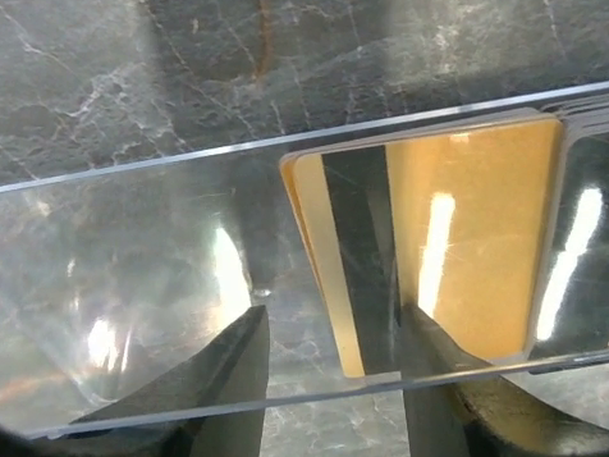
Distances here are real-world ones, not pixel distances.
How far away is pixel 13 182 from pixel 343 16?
0.080 metres

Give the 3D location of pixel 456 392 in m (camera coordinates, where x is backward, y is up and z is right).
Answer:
(-0.087, -0.027, 0.025)

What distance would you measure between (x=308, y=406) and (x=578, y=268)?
11.0 cm

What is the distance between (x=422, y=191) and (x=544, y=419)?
0.185ft

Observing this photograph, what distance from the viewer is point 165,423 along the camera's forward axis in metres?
0.077

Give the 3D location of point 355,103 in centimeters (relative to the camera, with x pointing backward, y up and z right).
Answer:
(-11.4, 2.5, 1.1)

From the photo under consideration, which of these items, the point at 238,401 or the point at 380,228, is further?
the point at 380,228

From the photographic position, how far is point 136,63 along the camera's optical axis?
10.7cm

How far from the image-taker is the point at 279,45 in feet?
0.345

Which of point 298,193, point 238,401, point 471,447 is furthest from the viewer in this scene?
point 298,193

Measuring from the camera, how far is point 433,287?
131 mm

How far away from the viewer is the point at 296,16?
101 mm

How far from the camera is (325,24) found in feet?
0.337

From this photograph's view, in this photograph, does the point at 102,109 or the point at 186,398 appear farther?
the point at 102,109

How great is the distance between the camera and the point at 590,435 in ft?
0.214

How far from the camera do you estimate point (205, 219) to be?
5.20 inches

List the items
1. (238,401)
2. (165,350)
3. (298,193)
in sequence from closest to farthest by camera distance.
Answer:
(238,401), (298,193), (165,350)

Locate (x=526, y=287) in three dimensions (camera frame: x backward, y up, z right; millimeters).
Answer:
(-130, -14, 54)

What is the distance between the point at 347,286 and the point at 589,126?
6.4 cm

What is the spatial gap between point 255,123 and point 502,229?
59 mm

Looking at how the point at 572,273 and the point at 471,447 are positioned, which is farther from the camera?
the point at 572,273

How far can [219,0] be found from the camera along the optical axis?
9.9 centimetres

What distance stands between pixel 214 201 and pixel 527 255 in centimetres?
7.3
